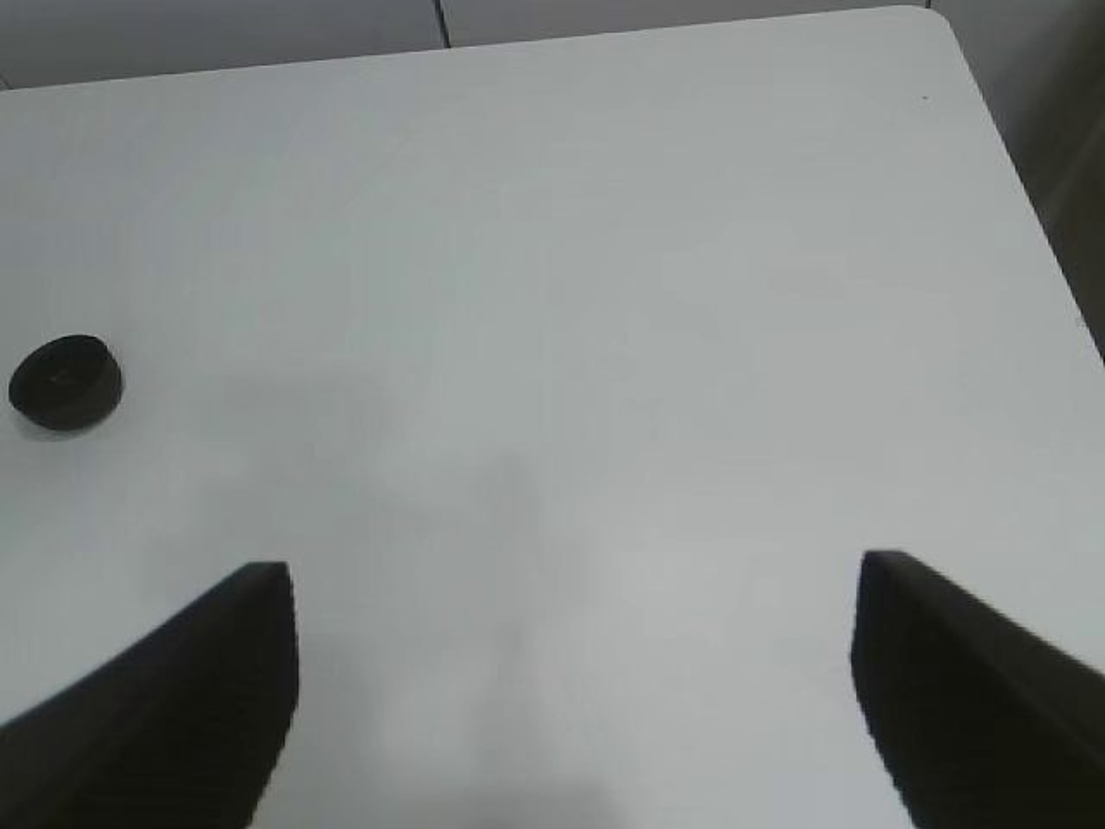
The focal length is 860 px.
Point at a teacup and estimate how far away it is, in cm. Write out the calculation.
Position in the image: (66, 384)
Opposite edges: (44, 344), (87, 429)
Size in the image = √((87 − 44)² + (429 − 344)²) = 95 px
Physical size ≈ 5.0 cm
Depth = focal length × physical size ÷ size in the image = 860 × 5.0 ÷ 95 = 45.3 cm
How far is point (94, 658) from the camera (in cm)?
36.2
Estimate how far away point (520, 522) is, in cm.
38.5
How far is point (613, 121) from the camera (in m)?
0.534
